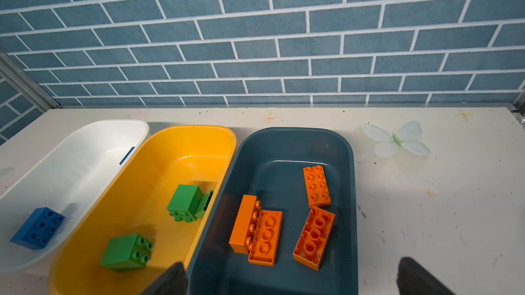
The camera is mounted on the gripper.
<question>Would a 2 cm slot accommodate the green brick at [127, 253] widthwise?</question>
<answer>nope</answer>
<question>How far are the small four-stud blue brick at [37, 231] and the orange brick at [308, 252] from each other (cm)? Roughly is fine.</question>
<answer>40 cm</answer>
<question>how far away is the orange brick at [308, 252] from the camera in this shot
I need it in cm. Roughly is fine.</question>
<answer>26 cm</answer>
